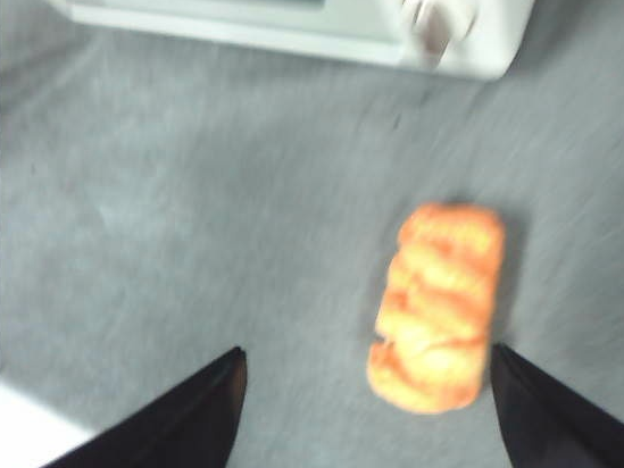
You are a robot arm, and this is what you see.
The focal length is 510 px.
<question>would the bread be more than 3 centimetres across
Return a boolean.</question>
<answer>True</answer>
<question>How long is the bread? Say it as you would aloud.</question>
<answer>Eleven centimetres.</answer>
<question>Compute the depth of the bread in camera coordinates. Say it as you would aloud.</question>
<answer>Twenty-five centimetres.</answer>
